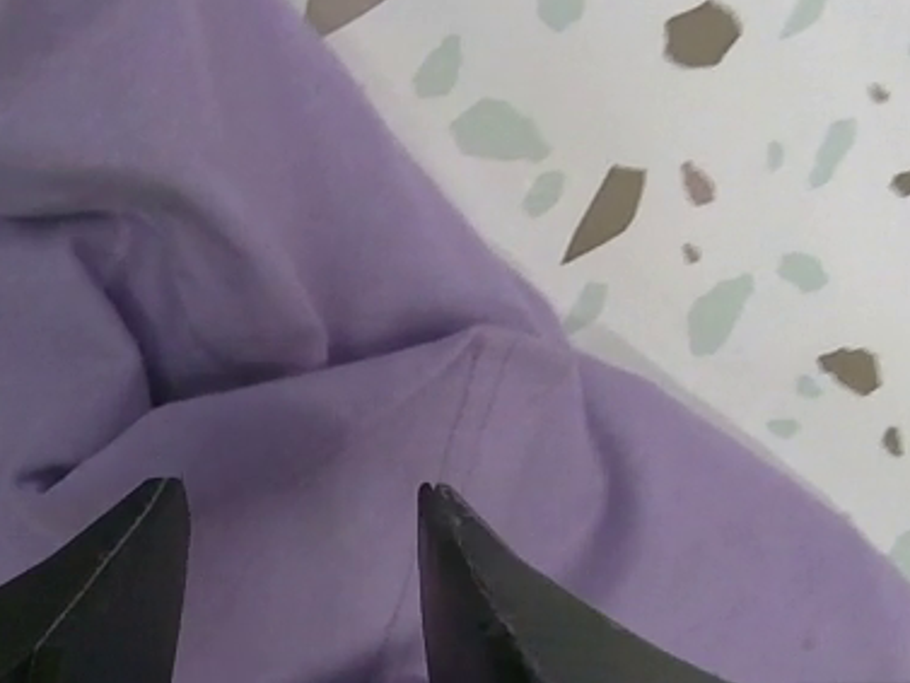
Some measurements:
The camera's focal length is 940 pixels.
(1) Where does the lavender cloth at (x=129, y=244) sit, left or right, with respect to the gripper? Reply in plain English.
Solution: Left, I think.
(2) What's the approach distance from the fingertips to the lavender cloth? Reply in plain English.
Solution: 2.0 inches along the approach axis.
